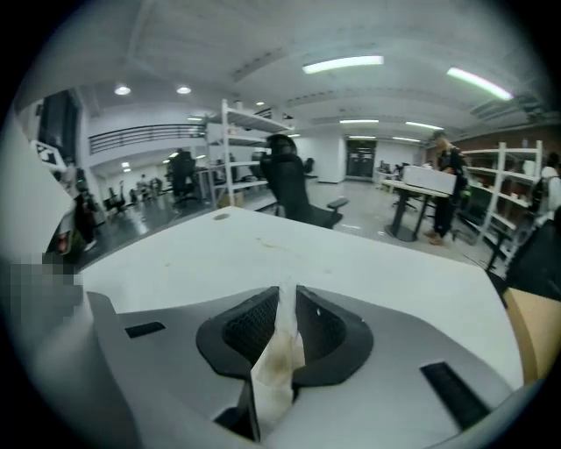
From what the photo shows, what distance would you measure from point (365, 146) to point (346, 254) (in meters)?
6.755

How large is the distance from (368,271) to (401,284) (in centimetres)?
5.2

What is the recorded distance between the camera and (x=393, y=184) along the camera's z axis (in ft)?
4.724

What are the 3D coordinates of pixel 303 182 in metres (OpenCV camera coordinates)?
(0.101, -0.238, 0.764)

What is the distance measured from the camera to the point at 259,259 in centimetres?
21.8

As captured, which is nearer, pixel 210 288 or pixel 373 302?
pixel 373 302

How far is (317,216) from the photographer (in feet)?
3.464

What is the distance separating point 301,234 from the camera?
29.0cm

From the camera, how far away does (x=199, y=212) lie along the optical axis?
7.665 ft

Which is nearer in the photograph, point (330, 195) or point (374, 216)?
point (374, 216)

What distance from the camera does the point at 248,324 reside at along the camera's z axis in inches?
2.64

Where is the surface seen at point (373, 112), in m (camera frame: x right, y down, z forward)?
(2.933, -3.719, 3.193)

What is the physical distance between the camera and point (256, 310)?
7.5 cm

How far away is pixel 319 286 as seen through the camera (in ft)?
0.532

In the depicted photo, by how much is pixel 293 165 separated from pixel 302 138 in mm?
6066

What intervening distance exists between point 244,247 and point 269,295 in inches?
6.86

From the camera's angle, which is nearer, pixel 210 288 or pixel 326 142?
pixel 210 288
